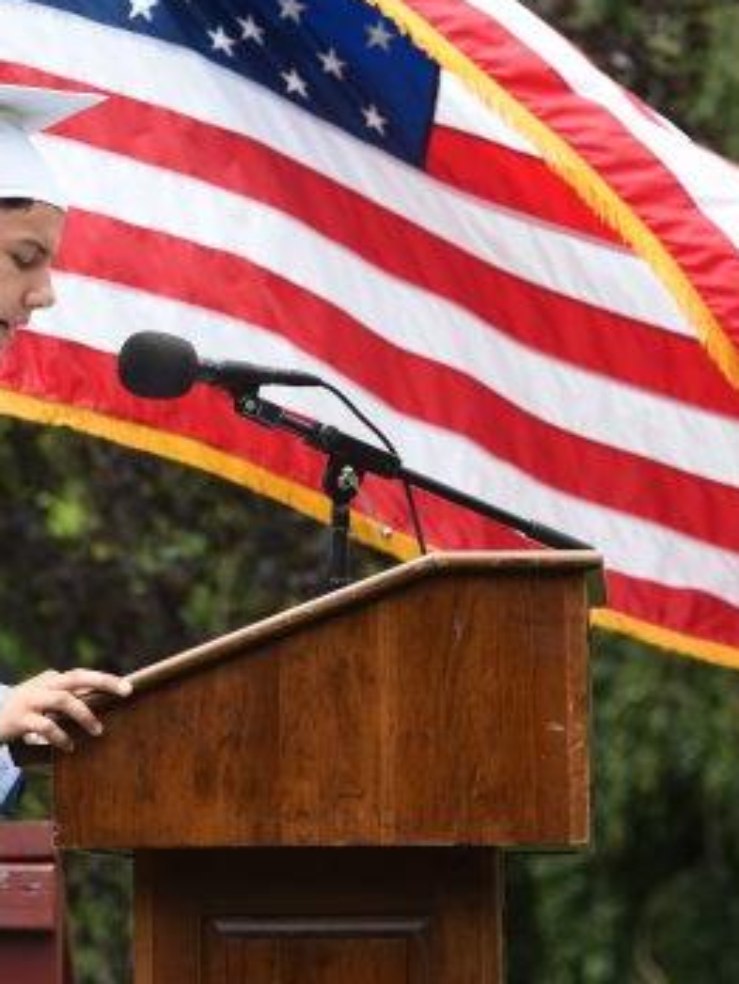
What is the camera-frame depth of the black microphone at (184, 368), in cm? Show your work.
Opposite edges: (118, 377), (320, 379)
Actual size across the view ≈ 25.4 cm
Size in pixels = √((320 - 118)² + (379 - 377)²) = 202 px
Focal length ≈ 7620 px
Distance = focal length · actual size / size in pixels = 7620 · 25.4 / 202 = 958.2 cm
